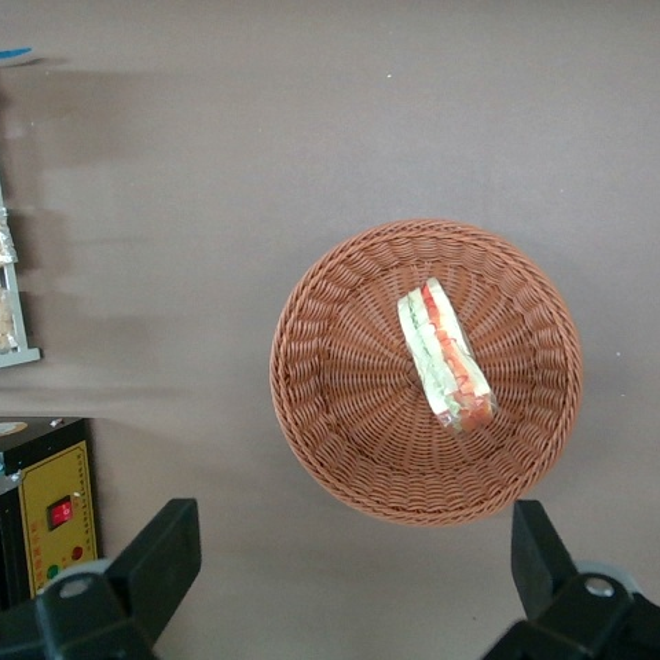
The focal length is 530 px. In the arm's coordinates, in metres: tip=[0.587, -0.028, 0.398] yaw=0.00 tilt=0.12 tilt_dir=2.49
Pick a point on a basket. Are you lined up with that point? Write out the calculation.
Basket: pixel (327, 400)
Where the gripper would land: (417, 364)
Gap right in the picture ≈ -0.098 m
Gap up in the picture ≈ -0.050 m
Picture right, in the arm's axes = (cos(yaw), sin(yaw)) = (cos(0.00), sin(0.00)) = (1.000, 0.000)
Picture up, in the arm's axes = (-sin(yaw), cos(yaw)) = (0.000, 1.000)
Move = gap right × picture right + gap up × picture up = -0.098 × (1.000, 0.000) + (-0.050) × (0.000, 1.000) = (-0.098, -0.050) m
New position = tip + move = (0.587, -0.028) + (-0.098, -0.050) = (0.489, -0.078) m
Length of the move = √((-0.098)² + (-0.050)²) = 0.110 m
Lined up (within 0.02 m)? 0.110 ≥ 0.02, so no
